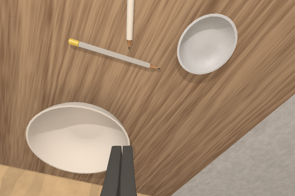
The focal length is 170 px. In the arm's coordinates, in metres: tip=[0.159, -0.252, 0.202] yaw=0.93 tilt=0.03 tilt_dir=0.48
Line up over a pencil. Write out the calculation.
Pencil: pixel (110, 53)
Spot straight below the gripper: (126, 61)
Error right in the picture ≈ -0.021 m
Error up in the picture ≈ 0.013 m
Picture right, in the arm's axes = (cos(yaw), sin(yaw)) = (cos(0.93), sin(0.93)) = (0.598, 0.802)
Picture up, in the arm's axes = (-sin(yaw), cos(yaw)) = (-0.802, 0.598)
Move = error right * picture right + error up * picture up = -0.021 * (0.598, 0.802) + 0.013 * (-0.802, 0.598) = (-0.023, -0.009) m
Goal = tip + move = (0.159, -0.252) + (-0.023, -0.009) = (0.136, -0.261) m
Distance to move = sqrt((-0.023)^2 + (-0.009)^2) = 0.025 m
Lined up to begin with (within 0.02 m)? 0.025 >= 0.02, so no
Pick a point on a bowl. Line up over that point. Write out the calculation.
Bowl: pixel (207, 43)
Spot straight below the gripper: (126, 61)
Error right in the picture ≈ 0.118 m
Error up in the picture ≈ 0.023 m
Picture right, in the arm's axes = (cos(yaw), sin(yaw)) = (cos(0.93), sin(0.93)) = (0.598, 0.802)
Picture up, in the arm's axes = (-sin(yaw), cos(yaw)) = (-0.802, 0.598)
Move = error right * picture right + error up * picture up = 0.118 * (0.598, 0.802) + 0.023 * (-0.802, 0.598) = (0.052, 0.108) m
Goal = tip + move = (0.159, -0.252) + (0.052, 0.108) = (0.211, -0.144) m
Distance to move = sqrt(0.052^2 + 0.108^2) = 0.120 m
Lined up to begin with (within 0.02 m)? 0.120 >= 0.02, so no
